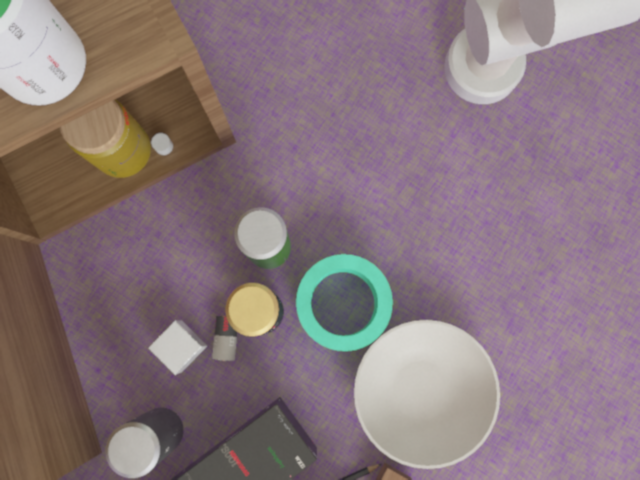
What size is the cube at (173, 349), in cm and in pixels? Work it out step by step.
True size ≈ 4.6 cm
Edges: (162, 361), (192, 332)
Size in the image = √((192 - 162)² + (361 - 332)²) = 42 px
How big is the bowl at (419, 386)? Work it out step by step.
True size ≈ 16.0 cm
Edges: (375, 342), (479, 446)
Size in the image = √((479 - 375)² + (446 - 342)²) = 147 px
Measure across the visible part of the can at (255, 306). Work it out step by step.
True size ≈ 5.2 cm
Edges: (255, 283), (255, 335)
Size in the image = 335 - 283 = 52 px
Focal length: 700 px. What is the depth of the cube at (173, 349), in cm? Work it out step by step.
Distance = focal length × true size / size in the image = 700 × 4.6 / 42 = 76.7 cm
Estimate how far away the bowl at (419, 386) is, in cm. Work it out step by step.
Distance = focal length × true size / size in the image = 700 × 16.0 / 147 = 76.2 cm
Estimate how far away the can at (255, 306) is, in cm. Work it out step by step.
Distance = focal length × true size / size in the image = 700 × 5.2 / 52 = 70.0 cm
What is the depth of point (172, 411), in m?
0.807
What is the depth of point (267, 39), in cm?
87.1
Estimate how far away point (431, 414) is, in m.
0.813
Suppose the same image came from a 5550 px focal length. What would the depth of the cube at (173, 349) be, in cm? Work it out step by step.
Distance = focal length × true size / size in the image = 5550 × 4.6 / 42 = 607.9 cm
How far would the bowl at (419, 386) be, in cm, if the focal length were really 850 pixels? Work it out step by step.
Distance = focal length × true size / size in the image = 850 × 16.0 / 147 = 92.5 cm
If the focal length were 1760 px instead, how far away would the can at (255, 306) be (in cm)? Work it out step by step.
Distance = focal length × true size / size in the image = 1760 × 5.2 / 52 = 176.0 cm
